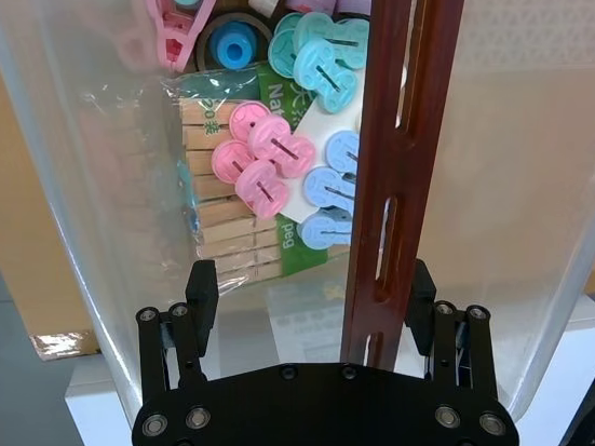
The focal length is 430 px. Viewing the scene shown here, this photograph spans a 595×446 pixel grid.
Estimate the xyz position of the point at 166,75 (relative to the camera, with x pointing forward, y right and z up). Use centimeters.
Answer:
(22.5, -7.0, 7.9)

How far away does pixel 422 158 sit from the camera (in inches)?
4.26

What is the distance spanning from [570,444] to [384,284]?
1.679 m

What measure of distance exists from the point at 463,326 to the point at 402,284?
0.031 m

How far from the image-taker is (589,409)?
140.3 cm

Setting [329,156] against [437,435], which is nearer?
[437,435]

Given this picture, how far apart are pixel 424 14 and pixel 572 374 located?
1.515 feet

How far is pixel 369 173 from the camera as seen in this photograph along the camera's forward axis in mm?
109

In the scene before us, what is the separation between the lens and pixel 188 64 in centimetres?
22.8

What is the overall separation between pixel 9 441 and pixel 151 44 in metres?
1.328

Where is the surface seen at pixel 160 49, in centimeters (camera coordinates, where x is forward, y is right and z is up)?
(21.8, -7.2, 9.1)

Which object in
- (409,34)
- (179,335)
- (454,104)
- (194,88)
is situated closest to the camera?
(409,34)

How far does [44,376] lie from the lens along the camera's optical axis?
99.8 cm

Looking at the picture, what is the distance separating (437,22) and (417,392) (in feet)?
0.304

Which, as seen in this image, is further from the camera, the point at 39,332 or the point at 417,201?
the point at 39,332

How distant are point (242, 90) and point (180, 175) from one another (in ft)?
0.203

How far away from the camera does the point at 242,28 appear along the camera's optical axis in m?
0.221

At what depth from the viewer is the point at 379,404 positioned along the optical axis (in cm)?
11.3

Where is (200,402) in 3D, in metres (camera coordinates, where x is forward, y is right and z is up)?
(0.113, -0.026, -0.049)

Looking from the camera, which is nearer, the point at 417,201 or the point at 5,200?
the point at 417,201

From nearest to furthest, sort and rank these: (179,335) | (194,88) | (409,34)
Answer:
(409,34) < (179,335) < (194,88)

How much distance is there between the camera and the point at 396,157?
0.352 ft

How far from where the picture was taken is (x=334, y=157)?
25.1 centimetres
